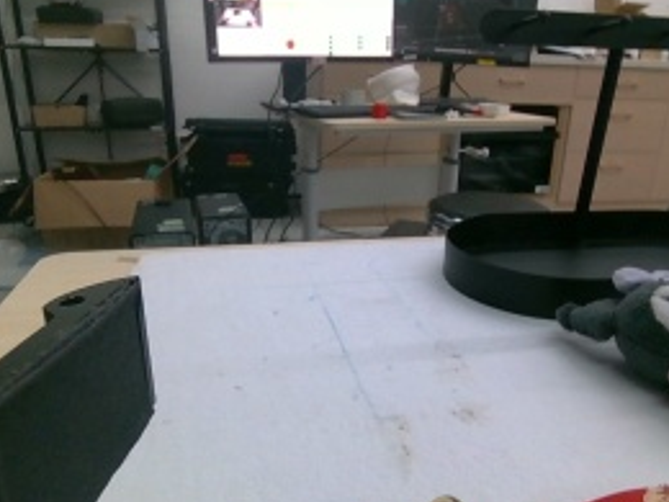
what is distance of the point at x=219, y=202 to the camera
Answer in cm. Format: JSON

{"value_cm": 191}

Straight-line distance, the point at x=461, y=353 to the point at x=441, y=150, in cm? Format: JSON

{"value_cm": 201}

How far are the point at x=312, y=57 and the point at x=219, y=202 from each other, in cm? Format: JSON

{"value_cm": 56}

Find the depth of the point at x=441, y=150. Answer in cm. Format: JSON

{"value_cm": 224}

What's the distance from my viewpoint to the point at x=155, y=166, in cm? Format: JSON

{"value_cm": 260}

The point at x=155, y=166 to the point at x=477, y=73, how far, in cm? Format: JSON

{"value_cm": 157}

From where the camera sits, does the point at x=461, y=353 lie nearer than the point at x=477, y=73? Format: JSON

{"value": true}

